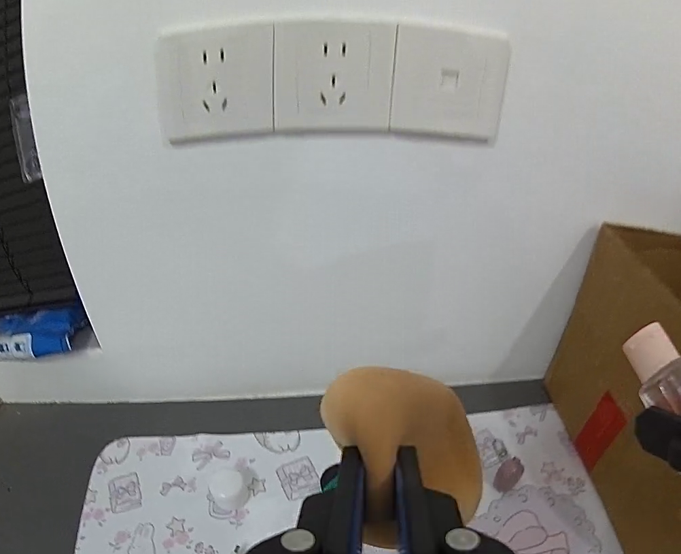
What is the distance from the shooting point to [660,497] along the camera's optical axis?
229 mm

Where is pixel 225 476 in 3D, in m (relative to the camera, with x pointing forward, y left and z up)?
(0.331, 0.106, -0.172)

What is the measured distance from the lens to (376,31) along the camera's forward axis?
256 mm

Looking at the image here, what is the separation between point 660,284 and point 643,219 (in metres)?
0.127

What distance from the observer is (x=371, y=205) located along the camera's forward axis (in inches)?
13.15

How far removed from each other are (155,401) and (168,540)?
6.94 inches

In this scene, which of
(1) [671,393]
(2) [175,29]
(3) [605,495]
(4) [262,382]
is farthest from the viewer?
(4) [262,382]

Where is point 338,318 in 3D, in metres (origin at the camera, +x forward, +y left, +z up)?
(0.394, 0.002, -0.039)

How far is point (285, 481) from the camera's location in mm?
354

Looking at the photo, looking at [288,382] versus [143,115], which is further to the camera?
[288,382]

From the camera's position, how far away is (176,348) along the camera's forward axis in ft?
1.302

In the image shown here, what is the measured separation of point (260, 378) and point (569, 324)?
33.8 cm

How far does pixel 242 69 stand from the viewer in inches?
10.43

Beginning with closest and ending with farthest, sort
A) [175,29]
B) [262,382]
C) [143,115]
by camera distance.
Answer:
[175,29], [143,115], [262,382]

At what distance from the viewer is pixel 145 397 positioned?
43.3 cm

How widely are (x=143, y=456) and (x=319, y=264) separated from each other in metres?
0.269

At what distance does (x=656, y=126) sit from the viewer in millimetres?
292

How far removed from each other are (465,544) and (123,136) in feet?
1.096

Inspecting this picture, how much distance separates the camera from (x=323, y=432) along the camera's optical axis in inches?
15.82

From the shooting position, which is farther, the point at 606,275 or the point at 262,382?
the point at 262,382

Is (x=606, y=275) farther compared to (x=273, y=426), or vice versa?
(x=273, y=426)

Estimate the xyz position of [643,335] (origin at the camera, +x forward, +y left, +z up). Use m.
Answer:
(0.137, -0.123, -0.019)

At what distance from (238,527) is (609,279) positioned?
405 millimetres
